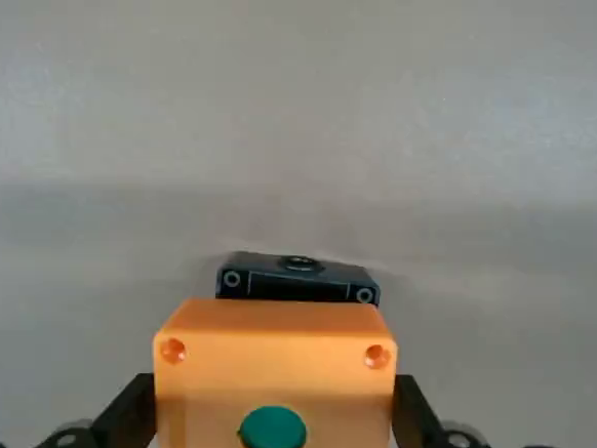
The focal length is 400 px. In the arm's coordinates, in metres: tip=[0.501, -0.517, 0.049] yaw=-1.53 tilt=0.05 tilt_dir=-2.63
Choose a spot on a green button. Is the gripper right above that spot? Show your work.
Green button: pixel (272, 433)
Going straight down, the gripper lands at: (278, 380)
Error right in the image ≈ -0.001 m
Error up in the image ≈ -0.003 m
Image right, in the arm's axes = (cos(yaw), sin(yaw)) = (cos(-1.53), sin(-1.53)) = (0.041, -0.999)
Image up, in the arm's axes = (-sin(yaw), cos(yaw)) = (0.999, 0.041)
Move = error right × image right + error up × image up = -0.001 × (0.041, -0.999) + (-0.003) × (0.999, 0.041) = (-0.003, 0.001) m
Target = tip + move = (0.501, -0.517) + (-0.003, 0.001) = (0.498, -0.516) m
Distance to move = √((-0.003)² + 0.001²) = 0.003 m
Lined up (within 0.02 m)? 0.003 < 0.02, so yes
